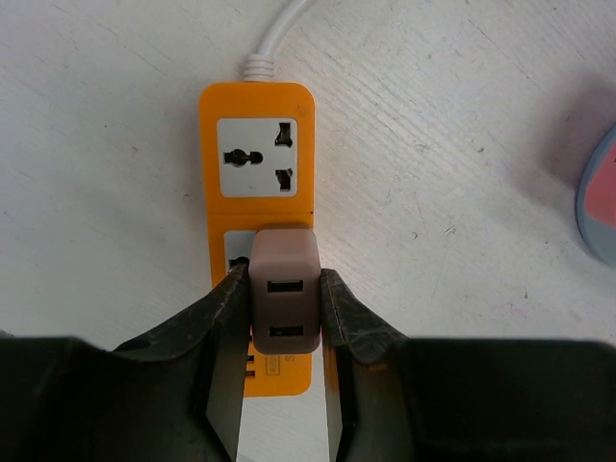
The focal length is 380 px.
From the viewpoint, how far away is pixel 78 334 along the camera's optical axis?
22.2cm

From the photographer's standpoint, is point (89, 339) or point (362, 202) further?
point (89, 339)

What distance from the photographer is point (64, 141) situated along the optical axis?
0.186 metres

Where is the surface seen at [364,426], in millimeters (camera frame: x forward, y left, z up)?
(63, -11, -32)

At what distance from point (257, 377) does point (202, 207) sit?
0.095 meters

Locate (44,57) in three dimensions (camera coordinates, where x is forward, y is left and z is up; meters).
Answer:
(0.174, 0.119, 0.083)

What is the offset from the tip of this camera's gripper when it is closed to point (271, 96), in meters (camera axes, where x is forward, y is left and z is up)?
(0.005, 0.006, 0.073)

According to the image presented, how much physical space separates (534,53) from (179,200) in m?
0.192

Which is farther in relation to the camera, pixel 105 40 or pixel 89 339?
pixel 89 339

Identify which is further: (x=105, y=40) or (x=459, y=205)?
(x=459, y=205)

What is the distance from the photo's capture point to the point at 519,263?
0.716 ft

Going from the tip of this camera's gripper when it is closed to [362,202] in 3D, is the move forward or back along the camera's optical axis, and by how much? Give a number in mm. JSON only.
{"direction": "forward", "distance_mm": 53}

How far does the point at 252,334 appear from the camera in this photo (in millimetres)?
142

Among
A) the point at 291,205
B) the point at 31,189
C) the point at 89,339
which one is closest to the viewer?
the point at 291,205

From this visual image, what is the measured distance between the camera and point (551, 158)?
199 millimetres

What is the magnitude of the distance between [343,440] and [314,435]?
19.8 cm

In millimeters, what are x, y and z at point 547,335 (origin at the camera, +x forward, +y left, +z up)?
(236, -155, -63)

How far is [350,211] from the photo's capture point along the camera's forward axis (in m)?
0.204

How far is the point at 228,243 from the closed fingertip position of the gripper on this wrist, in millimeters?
40

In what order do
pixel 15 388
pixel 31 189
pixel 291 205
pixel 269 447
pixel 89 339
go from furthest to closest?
pixel 269 447 > pixel 89 339 > pixel 31 189 > pixel 291 205 > pixel 15 388

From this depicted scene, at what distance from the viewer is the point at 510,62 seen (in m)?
0.183

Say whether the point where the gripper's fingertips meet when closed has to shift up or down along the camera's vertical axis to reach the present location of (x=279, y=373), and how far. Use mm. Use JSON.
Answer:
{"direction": "down", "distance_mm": 57}

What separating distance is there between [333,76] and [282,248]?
0.094 meters

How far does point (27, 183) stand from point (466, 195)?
0.231 meters

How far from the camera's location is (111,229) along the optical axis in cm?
20.2

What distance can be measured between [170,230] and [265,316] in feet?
0.309

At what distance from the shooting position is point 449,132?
0.192 metres
